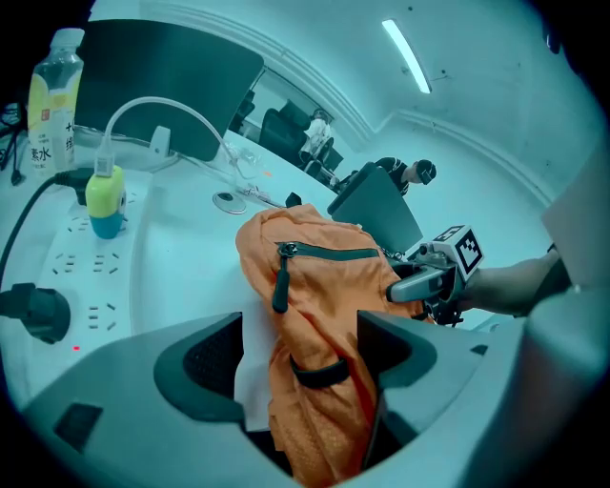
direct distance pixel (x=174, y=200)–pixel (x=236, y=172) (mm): 202
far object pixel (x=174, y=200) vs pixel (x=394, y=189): pixel (x=394, y=189)
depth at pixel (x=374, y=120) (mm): 2276
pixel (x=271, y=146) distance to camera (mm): 1060
